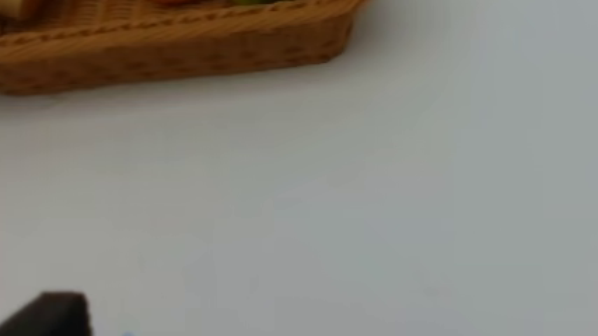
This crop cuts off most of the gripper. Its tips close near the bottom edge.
<question>How far is the tan basket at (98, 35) from me, looking through this camera? Report lengths in inches. Tell me briefly.</question>
<answer>That's 19.7 inches.</answer>
<question>How far must the arm move sideways so the gripper is aligned with the tan basket? Report lengths in inches. Tell me briefly.</question>
<answer>Roughly 6.3 inches to the left for the tan basket.</answer>
